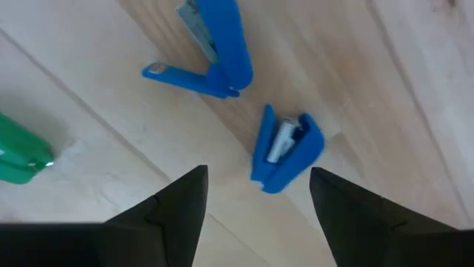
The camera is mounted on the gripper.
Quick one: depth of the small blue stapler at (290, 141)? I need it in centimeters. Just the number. 11
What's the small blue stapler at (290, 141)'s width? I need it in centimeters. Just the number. 3
